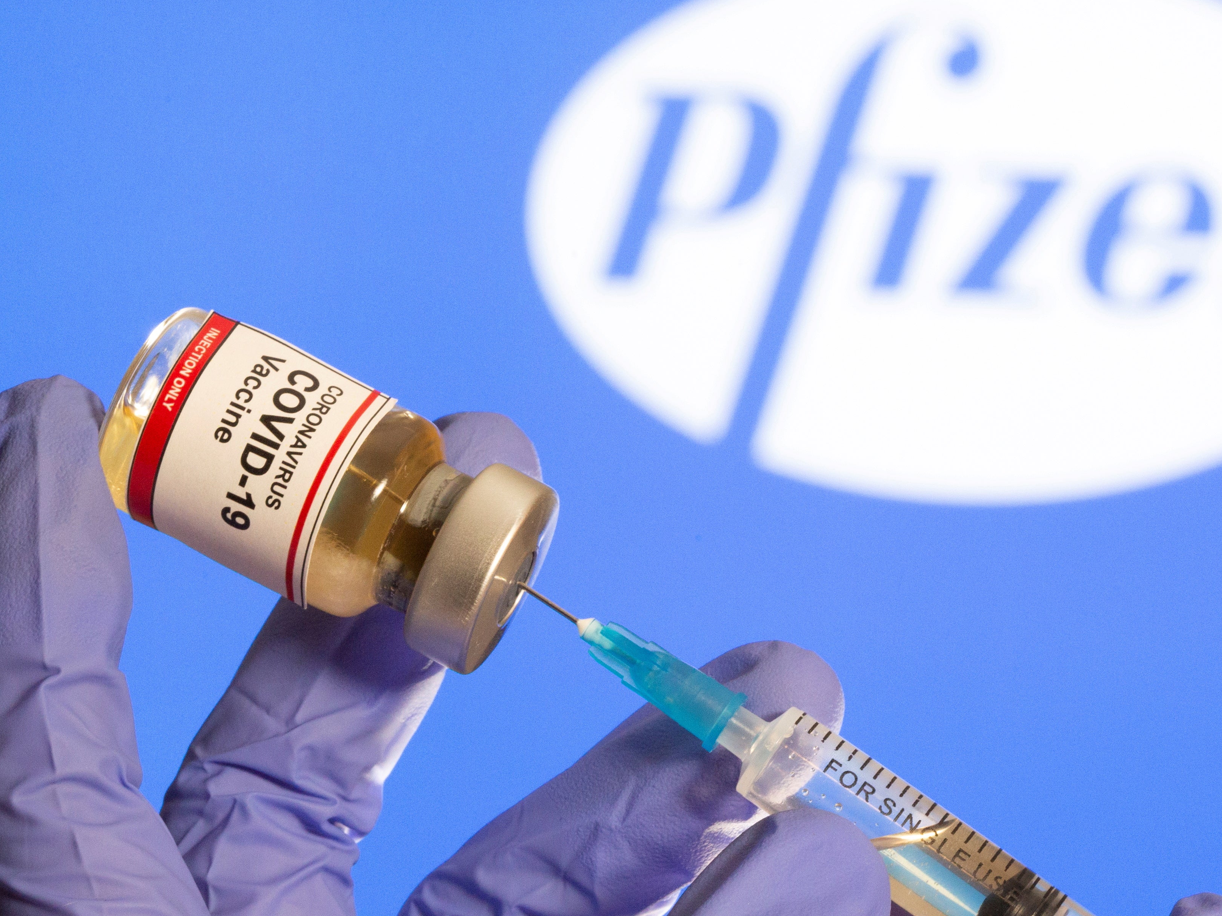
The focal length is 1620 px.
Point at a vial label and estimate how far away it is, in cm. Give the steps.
Location: (248, 451)
Endpoints: (221, 563), (275, 336)
Apparent size = √((275 − 221)² + (563 − 336)²) = 233 px
Real size ≈ 2.3 cm
Depth = focal length × real size ÷ apparent size = 1620 × 2.3 ÷ 233 = 16.0 cm
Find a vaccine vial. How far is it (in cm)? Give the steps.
Location: (321, 484)
Endpoints: (121, 384), (520, 592)
Apparent size = √((520 − 121)² + (592 − 384)²) = 450 px
Real size ≈ 4.4 cm
Depth = focal length × real size ÷ apparent size = 1620 × 4.4 ÷ 450 = 15.8 cm
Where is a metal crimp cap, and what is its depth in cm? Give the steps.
Location: (480, 567)
Endpoints: (436, 659), (524, 475)
Apparent size = √((524 − 436)² + (659 − 475)²) = 204 px
Real size ≈ 2.0 cm
Depth = focal length × real size ÷ apparent size = 1620 × 2.0 ÷ 204 = 15.9 cm
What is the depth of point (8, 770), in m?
0.17
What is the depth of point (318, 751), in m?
0.19
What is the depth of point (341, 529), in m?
0.16
